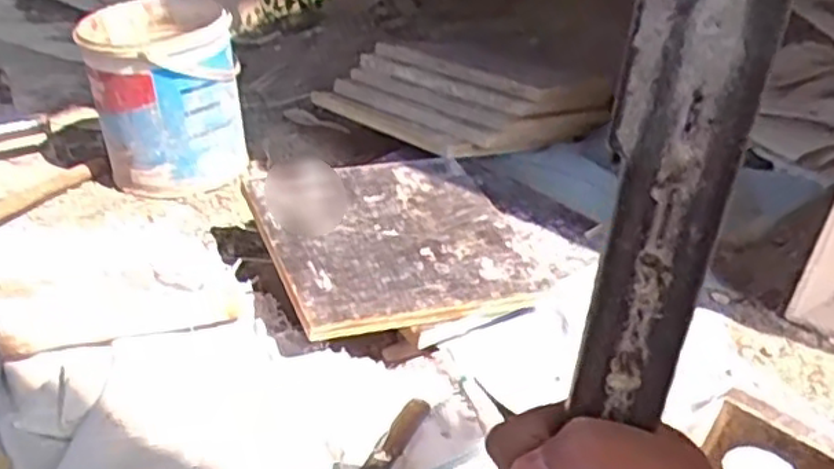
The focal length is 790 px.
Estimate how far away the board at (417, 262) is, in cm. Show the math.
Opposite edges: (272, 262), (593, 225)
Physical span ≈ 32.6 cm
Span in the image = √((593 − 272)² + (262 − 225)²) = 323 px
Distance from the camera = focal length × physical span / span in the image = 790 × 32.6 / 323 = 79.7 cm
